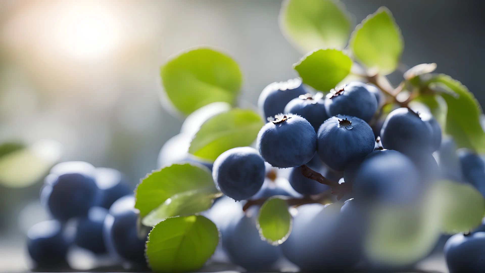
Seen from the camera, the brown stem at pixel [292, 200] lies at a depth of 10.4 centimetres.
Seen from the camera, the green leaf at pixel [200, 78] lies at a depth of 12.4 centimetres.
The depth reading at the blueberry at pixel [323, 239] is 9.8 centimetres.
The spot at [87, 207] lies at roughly 13.3 centimetres from the camera.
